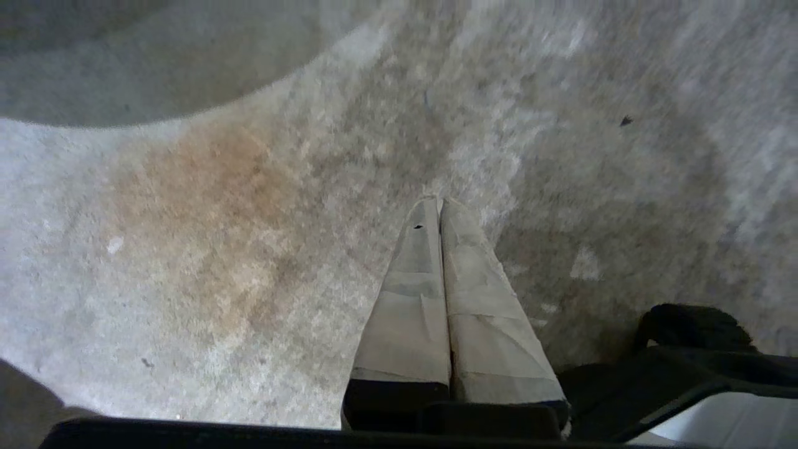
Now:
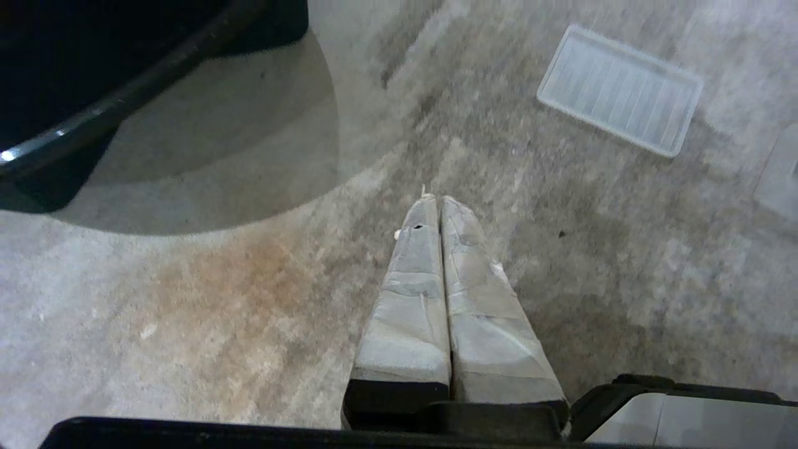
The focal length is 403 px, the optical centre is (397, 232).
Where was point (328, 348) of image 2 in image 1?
[323, 264]
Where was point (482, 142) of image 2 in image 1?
out of view
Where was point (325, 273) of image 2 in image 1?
[313, 175]
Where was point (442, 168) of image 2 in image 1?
[468, 20]
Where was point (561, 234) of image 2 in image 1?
[624, 122]
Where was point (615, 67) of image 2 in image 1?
out of view
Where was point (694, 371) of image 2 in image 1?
[755, 292]
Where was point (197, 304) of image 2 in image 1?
[163, 213]
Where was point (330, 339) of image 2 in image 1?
[325, 254]
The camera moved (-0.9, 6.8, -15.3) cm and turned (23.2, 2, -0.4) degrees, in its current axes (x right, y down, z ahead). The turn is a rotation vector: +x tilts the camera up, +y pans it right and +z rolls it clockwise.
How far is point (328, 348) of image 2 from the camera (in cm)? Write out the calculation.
Match in image 1: (323, 264)
Lens distortion: small
Corrected for the turn = (323, 264) rotated by (-23.2, -2, 0.4) degrees = (297, 444)
Parallax in y = 444 - 348 = 96 px
Pixels from centre = 444 - 232 = 212 px
Depth = (focal length * move down - pixels from centre * move ahead) / parallax = (403 * 6.8 - 212 * (-15.3)) / 96 = (2740.4 - (-3243.6)) / 96 = 5984 / 96 = 62.3 cm
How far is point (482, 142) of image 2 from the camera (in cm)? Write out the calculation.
Match in image 1: out of view, so can't triangulate
Depth: about 71.2 cm
